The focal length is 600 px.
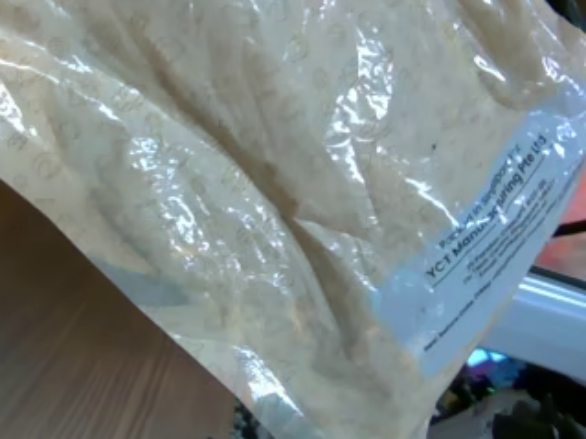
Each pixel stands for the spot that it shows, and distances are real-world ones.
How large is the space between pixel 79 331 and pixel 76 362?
39mm

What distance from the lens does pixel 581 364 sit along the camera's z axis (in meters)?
0.402

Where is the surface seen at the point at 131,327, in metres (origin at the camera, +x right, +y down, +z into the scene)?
(-0.190, 0.127, 0.677)

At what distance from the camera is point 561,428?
0.086m

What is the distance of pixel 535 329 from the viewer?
1.270 ft

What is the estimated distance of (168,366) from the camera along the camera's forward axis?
71.8 centimetres

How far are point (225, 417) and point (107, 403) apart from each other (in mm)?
250

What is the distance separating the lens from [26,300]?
52.9 centimetres

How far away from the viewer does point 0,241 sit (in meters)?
0.532

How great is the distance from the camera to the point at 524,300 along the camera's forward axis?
37.9cm

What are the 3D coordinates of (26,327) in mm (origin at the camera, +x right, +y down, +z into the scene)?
(-242, 99, 512)

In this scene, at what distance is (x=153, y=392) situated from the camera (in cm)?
65.9

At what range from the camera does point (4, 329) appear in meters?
0.486

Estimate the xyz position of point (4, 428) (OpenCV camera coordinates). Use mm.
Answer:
(-225, 164, 436)
